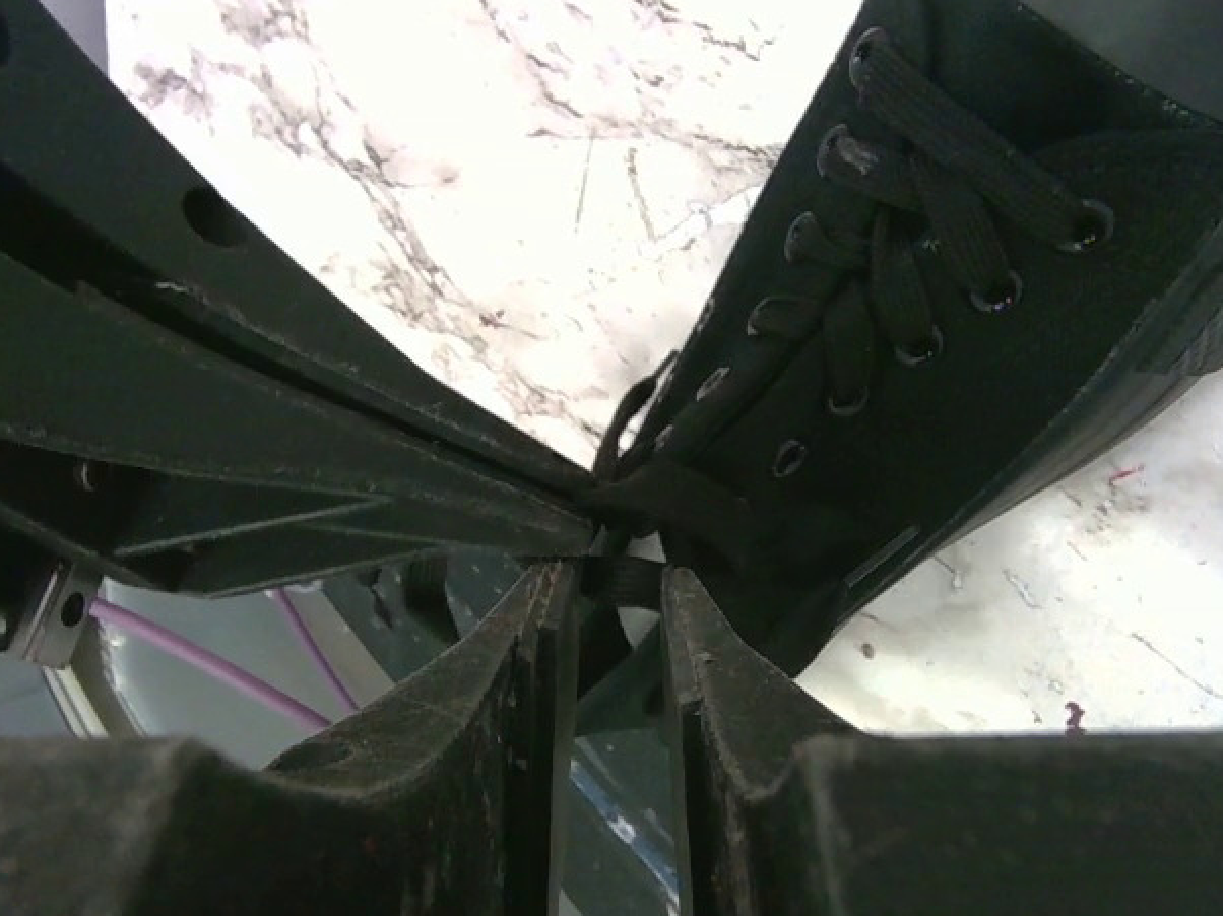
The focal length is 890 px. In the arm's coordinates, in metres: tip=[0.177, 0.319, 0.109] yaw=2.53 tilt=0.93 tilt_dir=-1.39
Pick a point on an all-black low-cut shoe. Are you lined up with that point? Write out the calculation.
All-black low-cut shoe: pixel (1081, 151)
Going straight down, the gripper lands at: (751, 530)
Offset right in the image ≈ 0.050 m
Offset up in the image ≈ 0.069 m
Image right, in the arm's axes = (cos(yaw), sin(yaw)) = (cos(2.53), sin(2.53)) = (-0.819, 0.574)
Image up, in the arm's axes = (-sin(yaw), cos(yaw)) = (-0.574, -0.819)
Move = offset right * image right + offset up * image up = 0.050 * (-0.819, 0.574) + 0.069 * (-0.574, -0.819) = (-0.081, -0.028) m
Target = tip + move = (0.177, 0.319) + (-0.081, -0.028) = (0.096, 0.291) m
Distance to move = sqrt((-0.081)^2 + (-0.028)^2) = 0.086 m
Lined up (within 0.02 m)? 0.086 >= 0.02, so no
